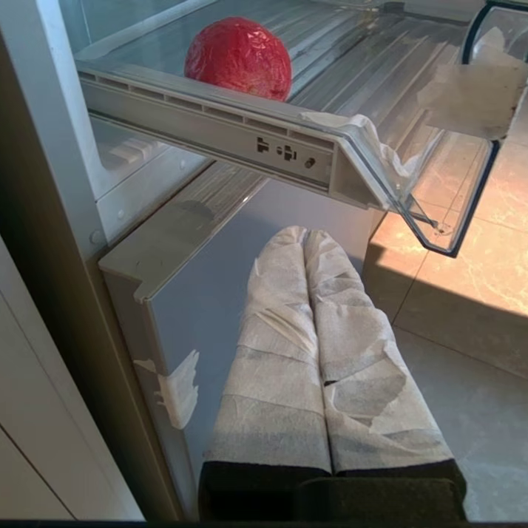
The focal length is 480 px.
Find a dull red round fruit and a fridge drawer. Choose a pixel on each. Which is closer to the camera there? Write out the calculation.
Dull red round fruit: pixel (239, 56), depth ≈ 31.6 cm
Fridge drawer: pixel (330, 135), depth ≈ 26.1 cm
Compare the depths: 26.1 < 31.6
Closer to the camera: fridge drawer
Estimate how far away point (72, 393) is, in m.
0.424
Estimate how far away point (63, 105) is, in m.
0.277
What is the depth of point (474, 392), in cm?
121.0
